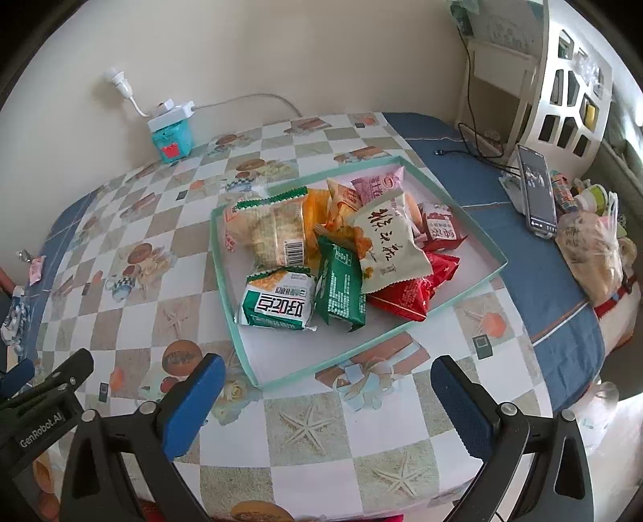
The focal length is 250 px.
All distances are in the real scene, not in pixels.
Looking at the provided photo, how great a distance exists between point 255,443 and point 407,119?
2.253 ft

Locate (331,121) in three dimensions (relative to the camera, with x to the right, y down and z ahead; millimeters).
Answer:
(14, -367, 474)

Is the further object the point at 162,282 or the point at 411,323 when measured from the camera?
the point at 162,282

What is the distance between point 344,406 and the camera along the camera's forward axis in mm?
189

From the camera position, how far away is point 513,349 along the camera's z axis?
200 mm

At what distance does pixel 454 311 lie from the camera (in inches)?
9.08

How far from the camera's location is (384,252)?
206 mm

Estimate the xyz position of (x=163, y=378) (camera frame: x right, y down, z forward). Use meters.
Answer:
(-0.168, 0.098, 0.202)

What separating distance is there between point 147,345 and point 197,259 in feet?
0.41

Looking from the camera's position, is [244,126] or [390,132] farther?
[244,126]

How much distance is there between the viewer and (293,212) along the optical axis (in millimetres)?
219

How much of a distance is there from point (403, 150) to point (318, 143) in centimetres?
16.1

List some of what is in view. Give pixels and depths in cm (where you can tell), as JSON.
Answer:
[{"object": "shallow mint-green tray", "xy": [480, 241], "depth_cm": 25.7}, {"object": "stand", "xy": [514, 193], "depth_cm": 33.3}, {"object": "bagged loaf", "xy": [595, 257]}]

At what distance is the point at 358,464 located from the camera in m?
0.16

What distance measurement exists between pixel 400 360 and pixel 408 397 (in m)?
0.04

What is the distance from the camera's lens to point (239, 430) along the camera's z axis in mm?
179

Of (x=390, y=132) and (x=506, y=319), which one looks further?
(x=390, y=132)

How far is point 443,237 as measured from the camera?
0.25 metres
